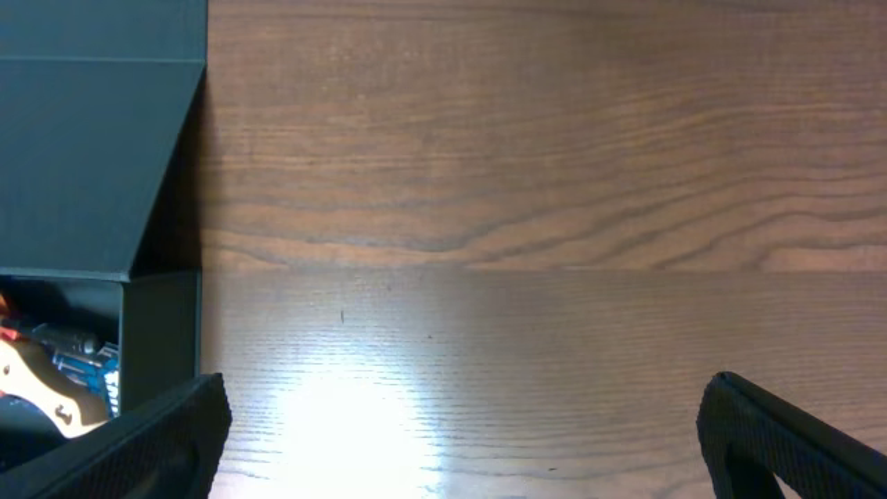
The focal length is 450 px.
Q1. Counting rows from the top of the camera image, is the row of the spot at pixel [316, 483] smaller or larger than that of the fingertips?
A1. larger

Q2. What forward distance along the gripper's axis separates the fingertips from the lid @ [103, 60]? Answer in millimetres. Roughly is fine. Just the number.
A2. 319

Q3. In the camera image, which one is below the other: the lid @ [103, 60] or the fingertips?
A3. the fingertips

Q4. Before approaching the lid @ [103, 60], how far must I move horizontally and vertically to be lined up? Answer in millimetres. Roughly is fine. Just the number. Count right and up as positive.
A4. [-276, +60]

